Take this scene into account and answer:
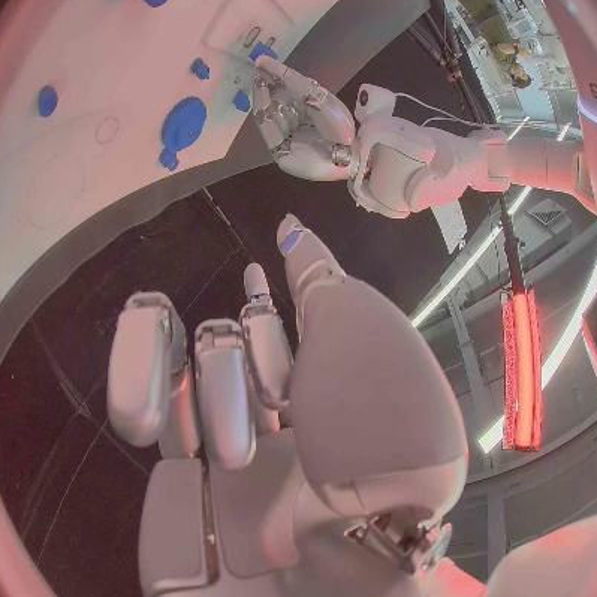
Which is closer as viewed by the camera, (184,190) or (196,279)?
(184,190)

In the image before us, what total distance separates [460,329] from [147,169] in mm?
3090

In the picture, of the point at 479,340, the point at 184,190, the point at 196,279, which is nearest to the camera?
the point at 184,190

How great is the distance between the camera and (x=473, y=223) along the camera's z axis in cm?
101.6

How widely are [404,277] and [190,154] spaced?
1.197 meters

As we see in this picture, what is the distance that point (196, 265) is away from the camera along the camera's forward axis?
0.886 meters

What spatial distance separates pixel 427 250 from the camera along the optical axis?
106.9cm

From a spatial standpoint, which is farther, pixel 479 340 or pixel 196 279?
pixel 479 340

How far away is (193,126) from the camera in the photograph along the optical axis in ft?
0.647

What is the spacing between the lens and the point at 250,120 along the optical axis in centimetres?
33.8

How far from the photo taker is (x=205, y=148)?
0.296 m

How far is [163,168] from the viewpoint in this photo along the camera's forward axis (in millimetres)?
235

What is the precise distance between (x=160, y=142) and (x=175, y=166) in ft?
0.113

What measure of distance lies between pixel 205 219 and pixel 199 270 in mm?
201

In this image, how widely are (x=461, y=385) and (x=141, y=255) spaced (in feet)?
11.208

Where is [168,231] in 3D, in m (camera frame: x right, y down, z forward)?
(-0.567, -0.235, 0.763)

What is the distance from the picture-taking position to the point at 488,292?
7.474 ft

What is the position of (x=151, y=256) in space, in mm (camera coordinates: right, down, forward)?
(-611, -142, 715)

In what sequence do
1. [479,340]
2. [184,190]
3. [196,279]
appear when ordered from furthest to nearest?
1. [479,340]
2. [196,279]
3. [184,190]

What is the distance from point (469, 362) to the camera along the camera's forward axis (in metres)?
1.857

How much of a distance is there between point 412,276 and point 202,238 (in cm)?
119.4

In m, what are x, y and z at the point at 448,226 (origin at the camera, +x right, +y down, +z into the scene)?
(0.917, -0.366, 1.008)
